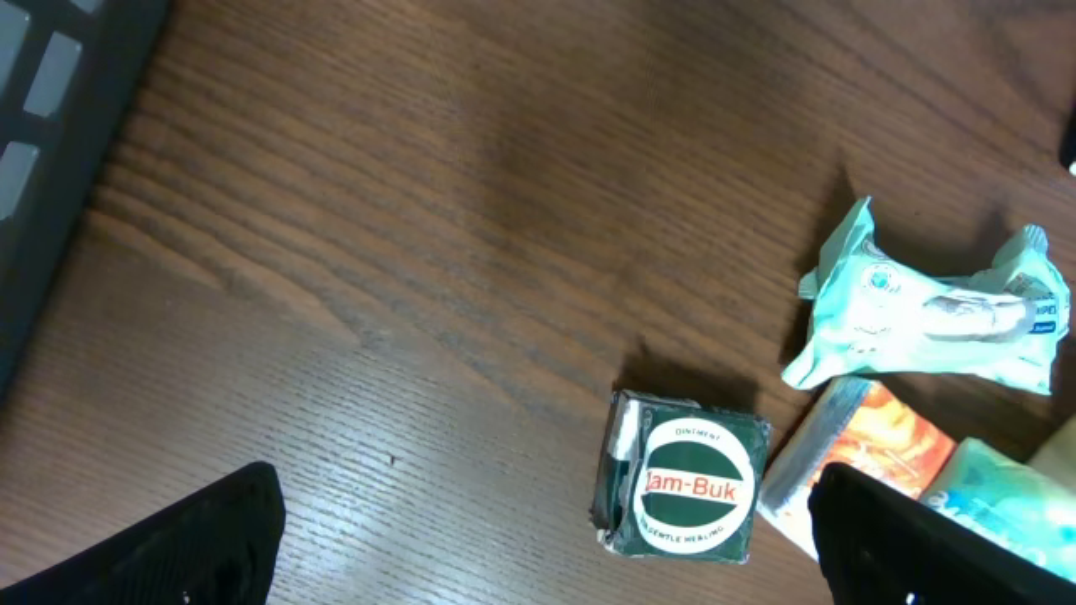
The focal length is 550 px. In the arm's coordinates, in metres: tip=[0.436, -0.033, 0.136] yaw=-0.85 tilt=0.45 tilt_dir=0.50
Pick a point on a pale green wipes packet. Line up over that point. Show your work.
Pale green wipes packet: pixel (898, 320)
Going straight down, the gripper lands at: (503, 374)
Error right in the picture ≈ 0.153 m
Error up in the picture ≈ 0.027 m
Picture right, in the arm's axes = (cos(yaw), sin(yaw)) = (cos(-0.85), sin(-0.85)) = (0.660, -0.751)
Picture up, in the arm's axes = (-sin(yaw), cos(yaw)) = (0.751, 0.660)
Move = error right × picture right + error up × picture up = 0.153 × (0.660, -0.751) + 0.027 × (0.751, 0.660) = (0.121, -0.097) m
Goal = tip + move = (0.436, -0.033) + (0.121, -0.097) = (0.557, -0.130) m
Distance to move = √(0.121² + (-0.097)²) = 0.155 m
Lined up already (within 0.02 m)? 0.155 ≥ 0.02, so no
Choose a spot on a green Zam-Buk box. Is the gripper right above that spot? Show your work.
Green Zam-Buk box: pixel (681, 464)
Going straight down, the gripper lands at: (503, 374)
Error right in the picture ≈ 0.070 m
Error up in the picture ≈ -0.032 m
Picture right, in the arm's axes = (cos(yaw), sin(yaw)) = (cos(-0.85), sin(-0.85)) = (0.660, -0.751)
Picture up, in the arm's axes = (-sin(yaw), cos(yaw)) = (0.751, 0.660)
Move = error right × picture right + error up × picture up = 0.070 × (0.660, -0.751) + (-0.032) × (0.751, 0.660) = (0.022, -0.074) m
Goal = tip + move = (0.436, -0.033) + (0.022, -0.074) = (0.458, -0.107) m
Distance to move = √(0.022² + (-0.074)²) = 0.077 m
Lined up (within 0.02 m)? 0.077 ≥ 0.02, so no
